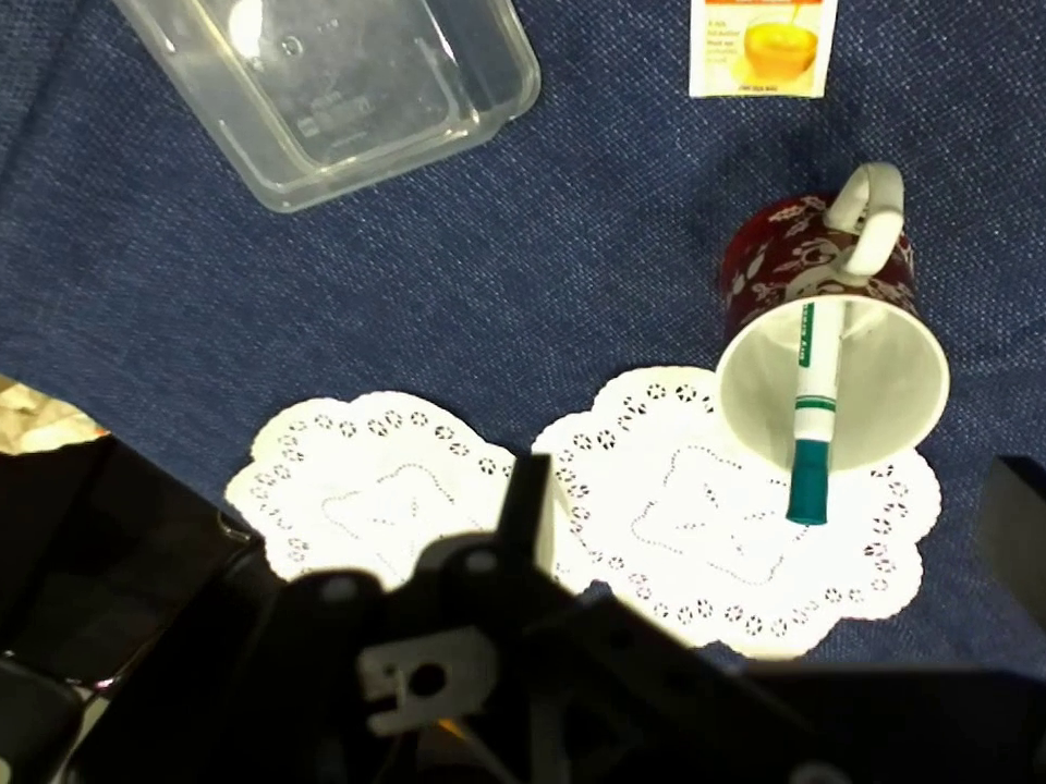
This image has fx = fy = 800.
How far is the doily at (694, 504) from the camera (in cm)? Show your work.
True size ≈ 25.9 cm
Opposite edges: (535, 441), (915, 593)
Apparent size = √((915 - 535)² + (593 - 441)²) = 409 px
Depth = focal length · true size / apparent size = 800 · 25.9 / 409 = 50.7 cm
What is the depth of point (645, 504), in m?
0.491
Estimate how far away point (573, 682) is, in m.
0.088
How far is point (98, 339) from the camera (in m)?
0.471
